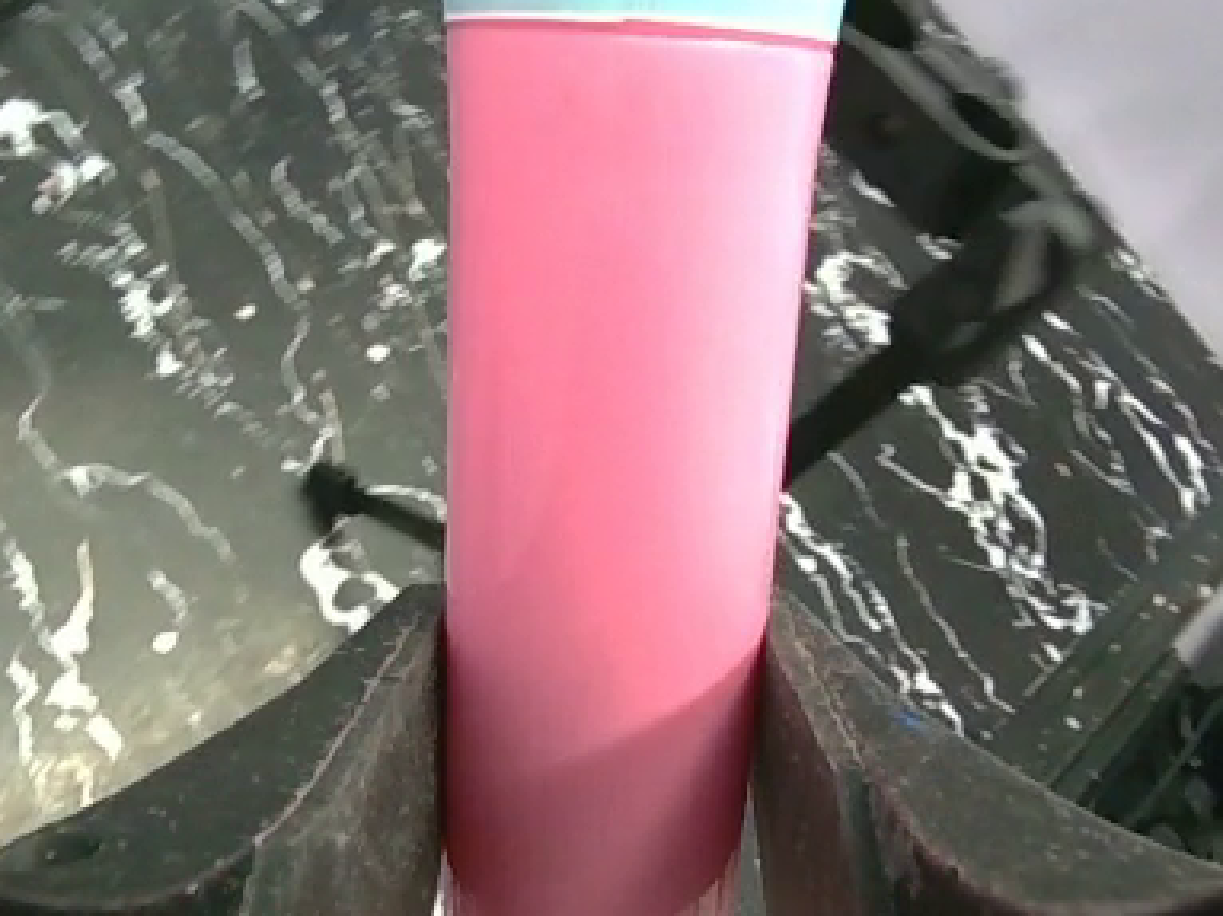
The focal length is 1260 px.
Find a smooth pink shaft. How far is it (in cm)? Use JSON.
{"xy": [633, 170], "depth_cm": 10.1}
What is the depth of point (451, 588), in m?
0.126
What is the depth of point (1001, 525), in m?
0.588
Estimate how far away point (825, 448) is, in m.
0.260
